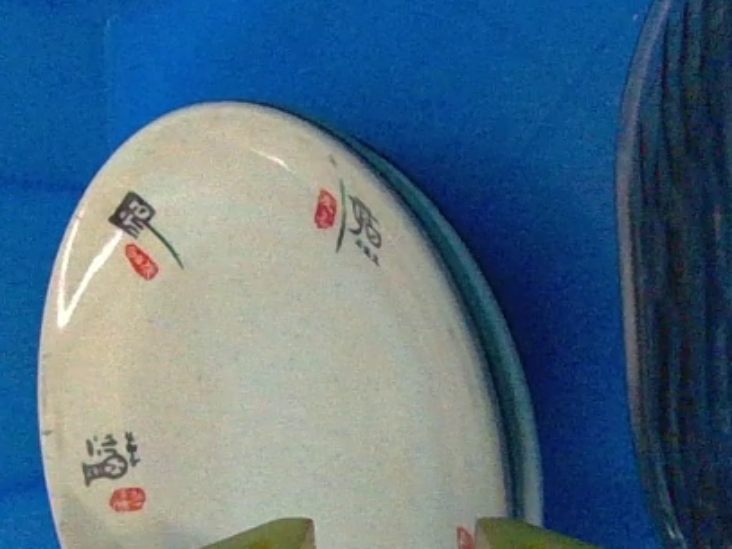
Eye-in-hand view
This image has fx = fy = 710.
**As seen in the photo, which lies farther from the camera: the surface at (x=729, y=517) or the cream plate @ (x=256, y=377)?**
It would be the cream plate @ (x=256, y=377).

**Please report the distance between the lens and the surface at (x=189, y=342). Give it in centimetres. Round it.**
The surface at (x=189, y=342) sits about 18 cm away.

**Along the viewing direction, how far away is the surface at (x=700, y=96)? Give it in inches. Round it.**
Approximately 4 in.

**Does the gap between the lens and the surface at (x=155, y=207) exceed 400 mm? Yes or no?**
no

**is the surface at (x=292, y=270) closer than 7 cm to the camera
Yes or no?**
no

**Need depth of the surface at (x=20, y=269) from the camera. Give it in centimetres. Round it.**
22 cm.

